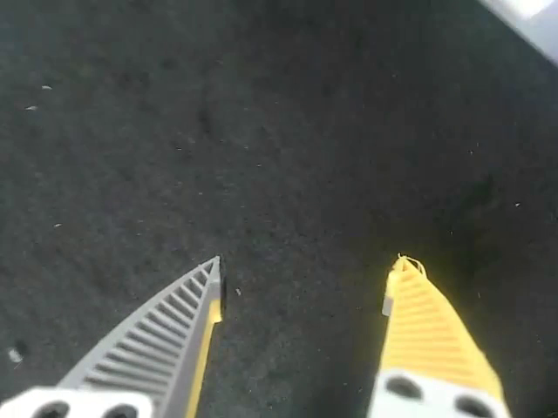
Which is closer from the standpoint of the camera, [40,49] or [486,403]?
[486,403]

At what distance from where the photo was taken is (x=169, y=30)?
0.201 m

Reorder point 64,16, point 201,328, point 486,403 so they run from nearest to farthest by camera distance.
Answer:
point 486,403, point 201,328, point 64,16

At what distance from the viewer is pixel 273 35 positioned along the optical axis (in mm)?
199

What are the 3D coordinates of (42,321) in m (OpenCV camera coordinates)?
(-0.138, 0.072, 0.240)

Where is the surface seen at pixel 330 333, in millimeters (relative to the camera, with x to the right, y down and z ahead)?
(36, 78, 237)

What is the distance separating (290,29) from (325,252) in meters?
0.119

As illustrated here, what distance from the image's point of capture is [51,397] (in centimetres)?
6.9

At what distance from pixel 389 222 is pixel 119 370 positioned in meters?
0.168

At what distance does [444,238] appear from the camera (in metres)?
0.218

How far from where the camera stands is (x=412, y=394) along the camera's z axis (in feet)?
0.259

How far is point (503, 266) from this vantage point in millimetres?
221

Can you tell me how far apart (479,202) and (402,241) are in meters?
0.045

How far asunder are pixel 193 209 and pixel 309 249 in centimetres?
6.9

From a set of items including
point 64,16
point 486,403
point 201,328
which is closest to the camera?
point 486,403

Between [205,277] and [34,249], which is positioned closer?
[205,277]

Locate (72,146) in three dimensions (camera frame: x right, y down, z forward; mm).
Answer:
(-105, -30, 211)

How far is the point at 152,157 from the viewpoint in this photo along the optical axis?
0.210 metres

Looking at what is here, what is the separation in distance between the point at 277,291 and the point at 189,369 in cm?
14.5

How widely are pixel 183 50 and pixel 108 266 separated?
12.8cm

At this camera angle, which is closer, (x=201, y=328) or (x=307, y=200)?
(x=201, y=328)

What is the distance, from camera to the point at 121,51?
202mm

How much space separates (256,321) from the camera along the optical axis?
9.36 inches
